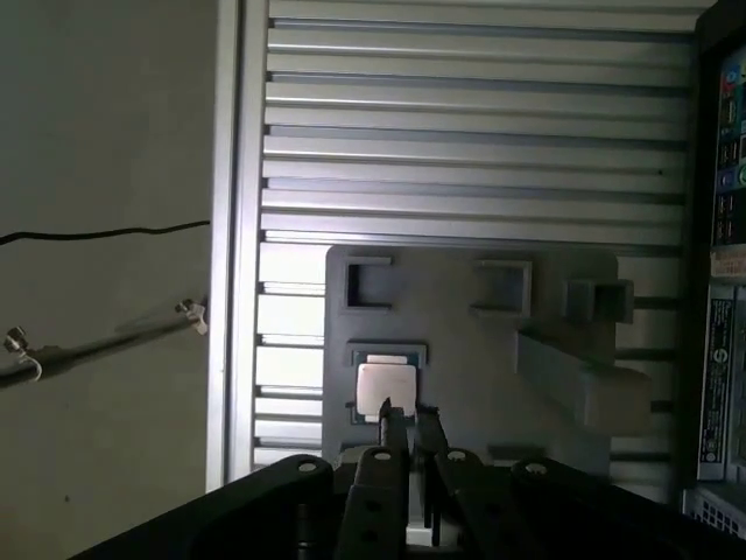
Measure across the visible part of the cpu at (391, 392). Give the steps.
Physical size: about 4.3 cm
Endpoints: (356, 392), (416, 392)
Size in pixels = 416 - 356 = 60 px
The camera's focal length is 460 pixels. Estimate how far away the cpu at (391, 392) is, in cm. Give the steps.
Distance = focal length * physical size / size in pixels = 460 * 4.3 / 60 = 33.0 cm
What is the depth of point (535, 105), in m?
0.342
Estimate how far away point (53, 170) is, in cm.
118.2
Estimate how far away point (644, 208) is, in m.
0.344
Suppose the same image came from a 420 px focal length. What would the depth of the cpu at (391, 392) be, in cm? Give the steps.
Distance = focal length * physical size / size in pixels = 420 * 4.3 / 60 = 30.1 cm
